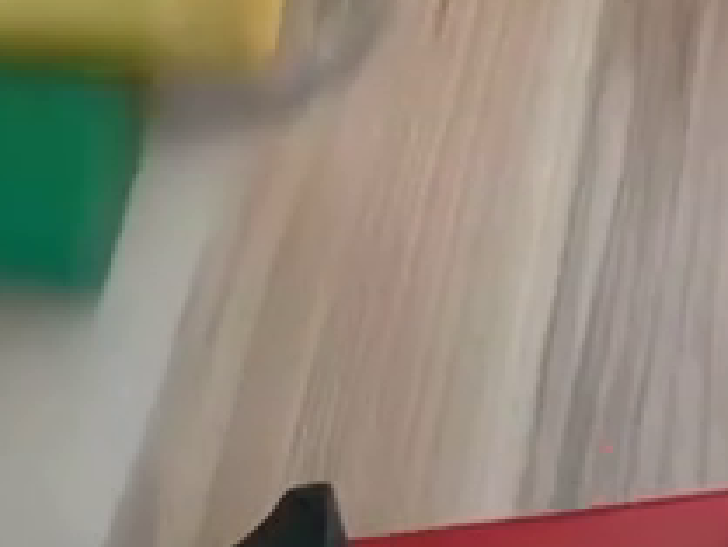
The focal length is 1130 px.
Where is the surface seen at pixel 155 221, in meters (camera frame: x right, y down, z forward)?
(-0.022, -0.005, 0.126)

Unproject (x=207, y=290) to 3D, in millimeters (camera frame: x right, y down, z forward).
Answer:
(-16, 2, 122)

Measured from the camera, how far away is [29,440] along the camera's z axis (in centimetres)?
11.5

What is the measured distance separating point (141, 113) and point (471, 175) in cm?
3.8

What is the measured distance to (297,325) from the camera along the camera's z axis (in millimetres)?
120

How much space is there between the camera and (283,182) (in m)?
0.13

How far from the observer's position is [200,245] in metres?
0.12

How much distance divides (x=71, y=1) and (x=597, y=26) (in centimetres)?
6.0

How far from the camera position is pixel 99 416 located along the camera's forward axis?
116 mm

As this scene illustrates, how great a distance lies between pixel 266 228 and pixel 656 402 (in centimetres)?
4.6

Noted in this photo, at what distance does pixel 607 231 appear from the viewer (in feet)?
0.41

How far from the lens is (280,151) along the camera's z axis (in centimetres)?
12.9

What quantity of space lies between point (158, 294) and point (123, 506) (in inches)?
0.91

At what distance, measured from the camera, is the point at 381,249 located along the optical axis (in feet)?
0.41

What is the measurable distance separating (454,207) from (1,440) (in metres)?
0.05

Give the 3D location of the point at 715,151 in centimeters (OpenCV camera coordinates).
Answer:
(4.0, -1.4, 12.8)

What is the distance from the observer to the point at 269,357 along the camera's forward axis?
0.12 m

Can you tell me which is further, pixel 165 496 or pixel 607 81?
pixel 607 81

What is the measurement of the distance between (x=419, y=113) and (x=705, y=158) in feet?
0.11
